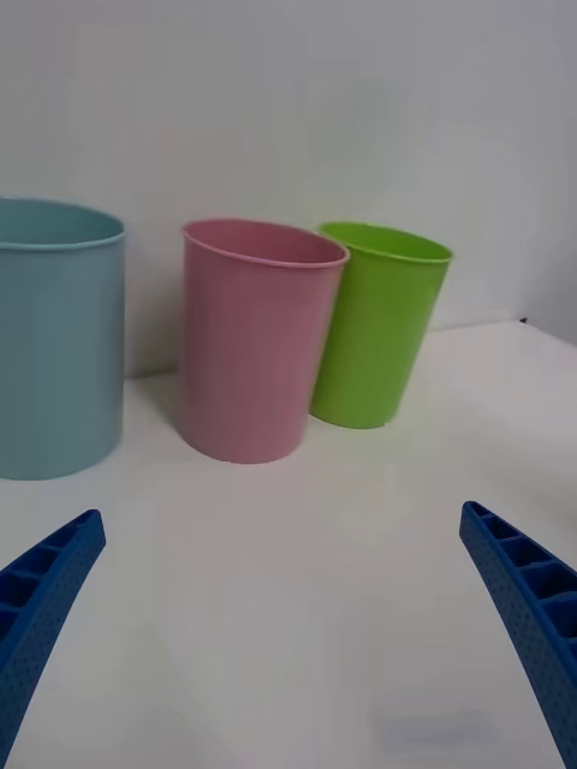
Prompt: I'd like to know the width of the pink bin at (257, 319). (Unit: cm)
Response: 14.1

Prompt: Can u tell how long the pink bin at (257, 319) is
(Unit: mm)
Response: 265

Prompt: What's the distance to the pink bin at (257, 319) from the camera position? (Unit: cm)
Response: 42.1

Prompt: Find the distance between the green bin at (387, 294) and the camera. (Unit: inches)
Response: 20.0

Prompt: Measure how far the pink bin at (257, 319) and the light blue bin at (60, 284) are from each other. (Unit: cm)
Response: 16.1

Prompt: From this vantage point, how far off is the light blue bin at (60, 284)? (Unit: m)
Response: 0.359

